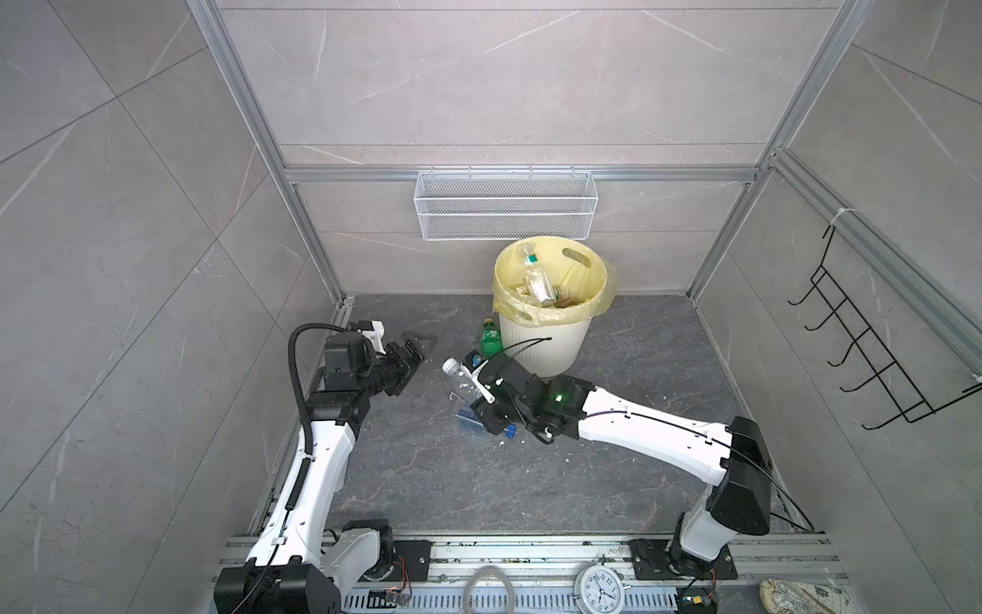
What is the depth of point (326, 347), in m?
0.57
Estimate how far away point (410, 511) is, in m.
0.81
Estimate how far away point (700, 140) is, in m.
0.90
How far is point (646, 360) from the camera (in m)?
1.08
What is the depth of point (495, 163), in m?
0.93
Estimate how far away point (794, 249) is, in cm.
86.7
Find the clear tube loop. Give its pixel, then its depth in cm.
(490, 569), 77.0 cm
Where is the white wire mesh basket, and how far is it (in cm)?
(438, 207), 90.8 cm
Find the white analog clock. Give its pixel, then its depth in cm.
(600, 588), 68.8 cm
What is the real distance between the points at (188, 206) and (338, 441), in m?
0.55
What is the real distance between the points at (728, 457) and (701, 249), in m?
0.88
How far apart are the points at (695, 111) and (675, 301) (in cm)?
58.0
